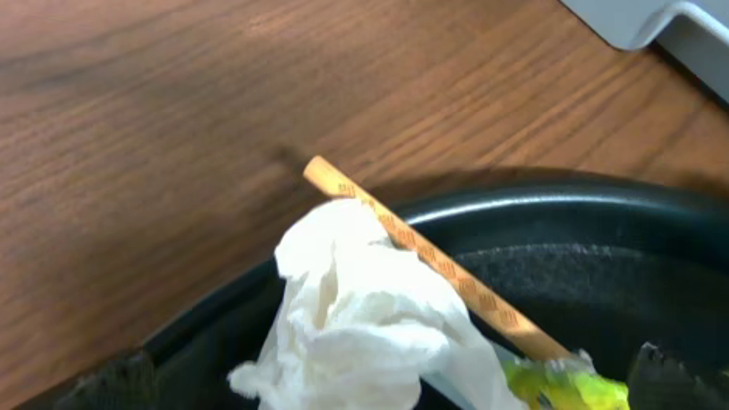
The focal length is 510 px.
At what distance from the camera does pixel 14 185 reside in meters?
0.172

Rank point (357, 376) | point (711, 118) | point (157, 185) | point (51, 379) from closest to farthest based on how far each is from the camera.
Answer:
1. point (357, 376)
2. point (51, 379)
3. point (157, 185)
4. point (711, 118)

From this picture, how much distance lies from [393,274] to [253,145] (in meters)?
0.086

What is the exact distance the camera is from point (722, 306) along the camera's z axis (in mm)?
161

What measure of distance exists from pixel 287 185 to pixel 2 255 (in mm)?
90

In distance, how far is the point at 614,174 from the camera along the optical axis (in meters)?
0.185

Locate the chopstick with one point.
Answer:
(464, 281)

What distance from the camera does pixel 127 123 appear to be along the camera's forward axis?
0.184 meters

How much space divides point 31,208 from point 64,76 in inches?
2.11

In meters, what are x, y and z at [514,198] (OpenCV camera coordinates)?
(0.048, -0.002, 0.157)

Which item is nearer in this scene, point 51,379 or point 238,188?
point 51,379

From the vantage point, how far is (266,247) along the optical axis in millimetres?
167

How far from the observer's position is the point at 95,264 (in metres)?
0.162

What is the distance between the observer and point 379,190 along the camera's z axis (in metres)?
0.178

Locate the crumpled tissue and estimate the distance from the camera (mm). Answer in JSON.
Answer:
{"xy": [359, 333], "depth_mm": 117}

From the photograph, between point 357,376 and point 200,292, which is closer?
point 357,376

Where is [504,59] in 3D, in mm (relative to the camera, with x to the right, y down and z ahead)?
(59, -61, 206)

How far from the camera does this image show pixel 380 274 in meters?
0.121

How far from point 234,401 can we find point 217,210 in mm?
61
